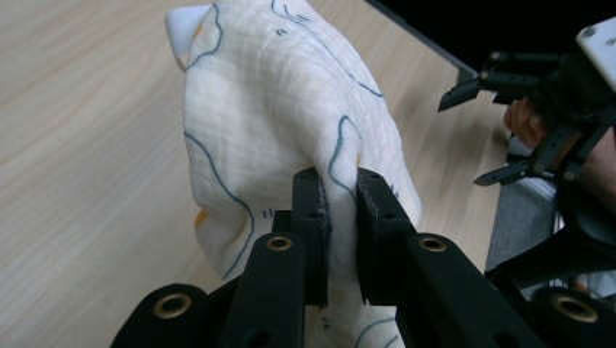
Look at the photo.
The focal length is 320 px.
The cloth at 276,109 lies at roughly 9.8 centimetres from the camera.
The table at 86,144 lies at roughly 22.8 centimetres from the camera.
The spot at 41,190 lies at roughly 20.6 centimetres from the camera.
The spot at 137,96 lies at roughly 25.6 centimetres from the camera.
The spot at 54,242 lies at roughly 19.7 centimetres from the camera.
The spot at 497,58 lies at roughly 29.2 centimetres from the camera.
